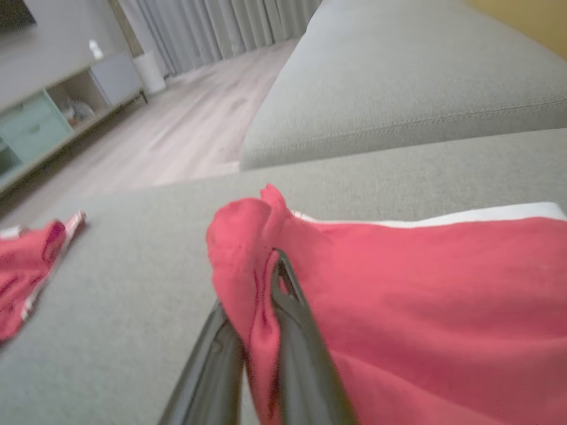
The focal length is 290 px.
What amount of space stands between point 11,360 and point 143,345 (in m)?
0.142

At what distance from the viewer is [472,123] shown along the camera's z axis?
43.5cm

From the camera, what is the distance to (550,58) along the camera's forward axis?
484mm

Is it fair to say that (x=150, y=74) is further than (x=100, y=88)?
Yes

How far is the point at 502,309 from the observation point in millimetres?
134

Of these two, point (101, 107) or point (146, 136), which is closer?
point (146, 136)

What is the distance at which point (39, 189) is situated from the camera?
182.0 cm

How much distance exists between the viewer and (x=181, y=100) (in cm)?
253.3

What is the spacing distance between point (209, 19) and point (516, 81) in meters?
3.625

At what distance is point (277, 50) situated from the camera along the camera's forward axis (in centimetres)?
295.8

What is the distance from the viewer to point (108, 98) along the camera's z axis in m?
2.376

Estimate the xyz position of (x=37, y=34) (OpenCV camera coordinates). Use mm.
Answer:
(-1894, -1386, 2129)

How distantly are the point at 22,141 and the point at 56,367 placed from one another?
218.8 cm

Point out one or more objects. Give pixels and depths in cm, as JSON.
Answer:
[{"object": "cushion", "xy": [128, 284], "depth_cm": 25.3}, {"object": "red garment", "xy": [411, 296], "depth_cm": 14.1}]

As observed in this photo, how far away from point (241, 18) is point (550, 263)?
12.456 feet

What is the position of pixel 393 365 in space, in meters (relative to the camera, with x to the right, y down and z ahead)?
(0.046, 0.065, 0.122)

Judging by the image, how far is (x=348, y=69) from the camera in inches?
24.06

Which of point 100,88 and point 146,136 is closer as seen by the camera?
point 146,136
